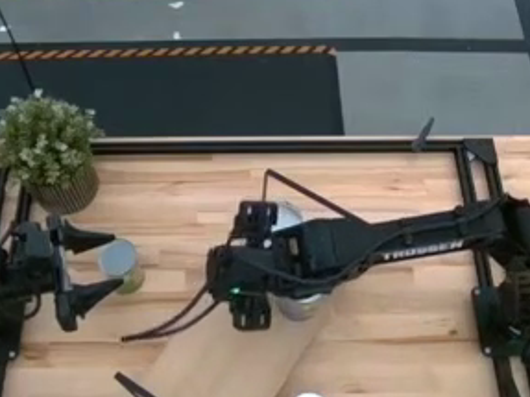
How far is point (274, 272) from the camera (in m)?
0.693
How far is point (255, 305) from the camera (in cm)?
82.5
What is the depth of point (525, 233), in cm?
68.9
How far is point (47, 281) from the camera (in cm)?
83.4
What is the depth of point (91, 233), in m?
0.897
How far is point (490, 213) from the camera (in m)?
0.653
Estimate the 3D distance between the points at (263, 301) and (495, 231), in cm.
33.1
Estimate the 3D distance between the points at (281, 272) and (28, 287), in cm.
38.3
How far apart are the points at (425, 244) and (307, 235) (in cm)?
13.1
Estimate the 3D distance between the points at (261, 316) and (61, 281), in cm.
28.9
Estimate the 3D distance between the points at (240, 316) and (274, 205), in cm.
16.0
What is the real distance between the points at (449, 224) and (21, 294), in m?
0.587
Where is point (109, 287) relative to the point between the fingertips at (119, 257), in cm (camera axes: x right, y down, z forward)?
-0.7, 4.1, -3.3
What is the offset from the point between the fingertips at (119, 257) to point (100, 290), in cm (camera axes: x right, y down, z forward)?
-1.8, 4.6, -3.9
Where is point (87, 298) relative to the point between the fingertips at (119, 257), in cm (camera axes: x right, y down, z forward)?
-3.9, 5.7, -3.3
